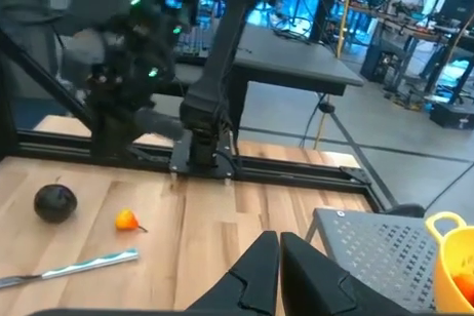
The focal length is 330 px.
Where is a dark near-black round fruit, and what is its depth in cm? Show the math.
Location: (55, 201)
Edges: (40, 189), (69, 217)
Span in pixels = √((69 − 40)² + (217 − 189)²) = 40 px
Real span ≈ 5.7 cm
Depth = focal length × real span / span in pixels = 330 × 5.7 / 40 = 47.0 cm
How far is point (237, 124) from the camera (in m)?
1.069
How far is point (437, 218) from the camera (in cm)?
30.2
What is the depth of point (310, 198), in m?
0.697
